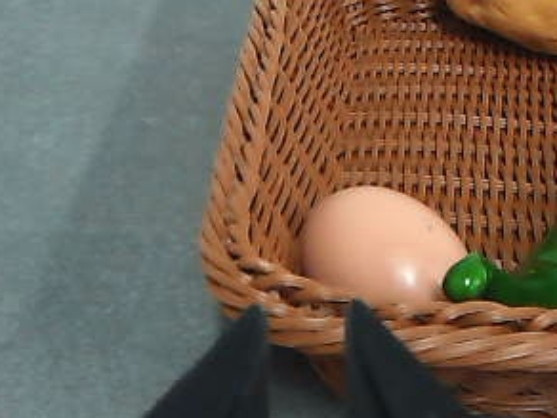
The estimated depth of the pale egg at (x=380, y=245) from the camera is 9.5 in.
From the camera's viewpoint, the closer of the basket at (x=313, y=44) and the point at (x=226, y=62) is the basket at (x=313, y=44).
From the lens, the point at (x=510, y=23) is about 14.8 in away.
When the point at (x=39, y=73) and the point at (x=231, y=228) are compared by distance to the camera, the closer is the point at (x=231, y=228).
